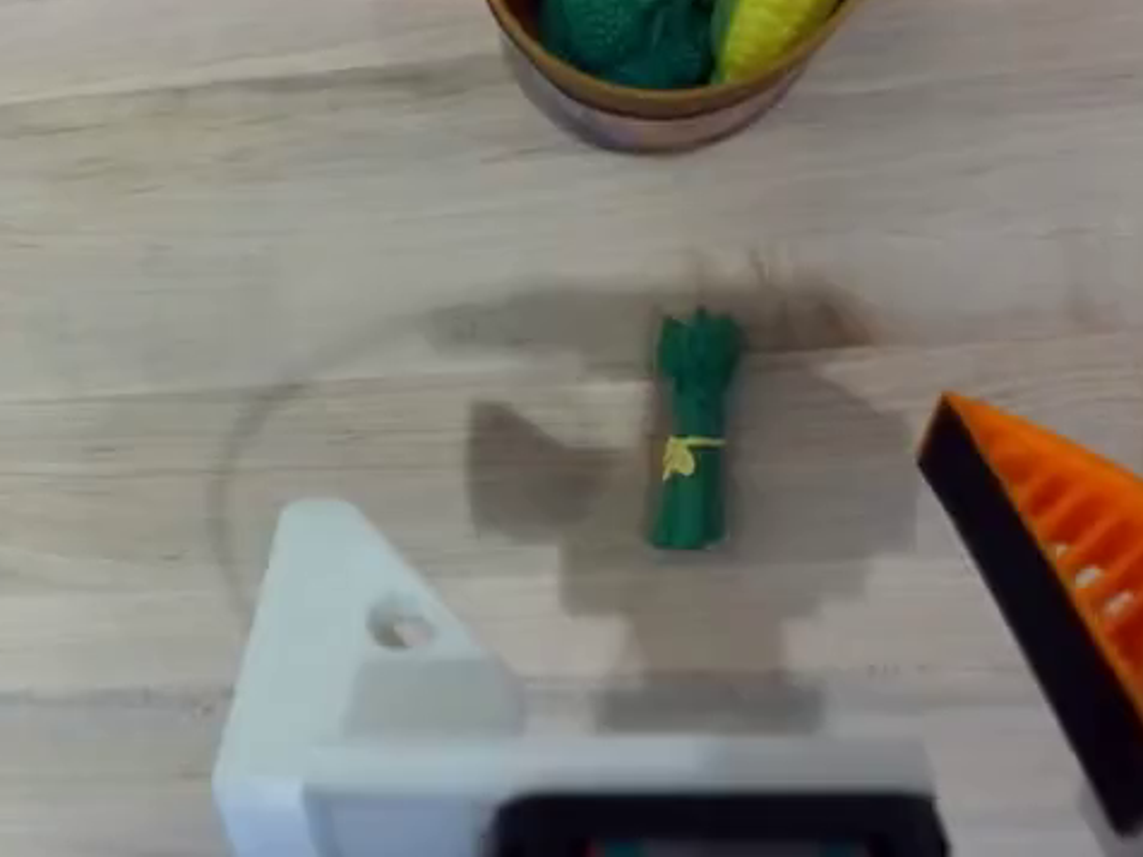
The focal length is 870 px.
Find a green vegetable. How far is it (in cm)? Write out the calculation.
Position in the image: (695, 435)
Opposite edges: (693, 549), (699, 306)
Size in the image = sqrt((699 - 693)**2 + (549 - 306)**2) = 243 px
True size ~ 10.6 cm
Depth = focal length * true size / size in the image = 870 * 10.6 / 243 = 38.0 cm
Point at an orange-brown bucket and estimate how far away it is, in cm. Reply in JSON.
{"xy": [651, 111], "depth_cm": 33.6}
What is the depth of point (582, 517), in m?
0.388
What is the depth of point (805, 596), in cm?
37.7
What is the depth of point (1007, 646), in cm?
36.8
